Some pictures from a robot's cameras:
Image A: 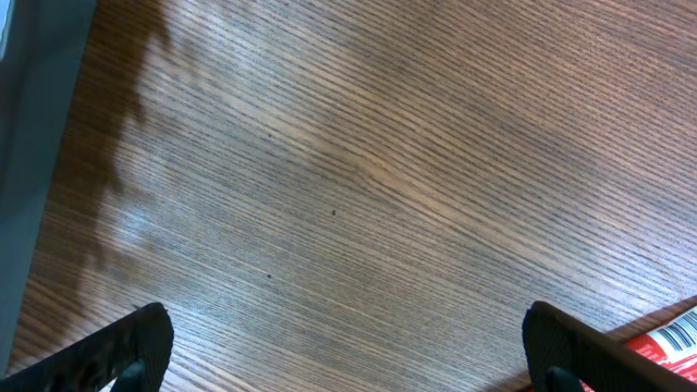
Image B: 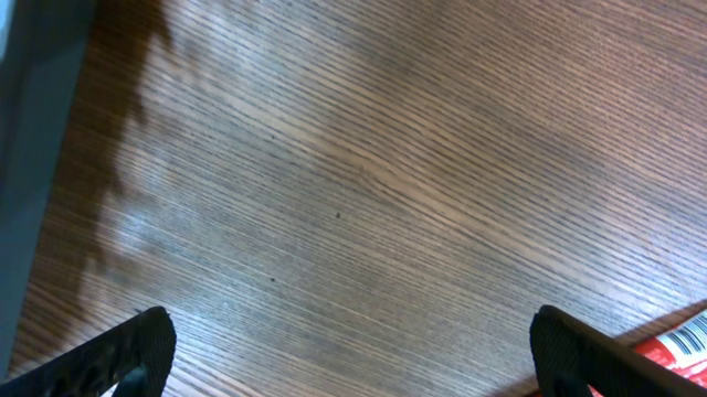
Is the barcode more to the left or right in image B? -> Right
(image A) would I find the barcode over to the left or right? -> Right
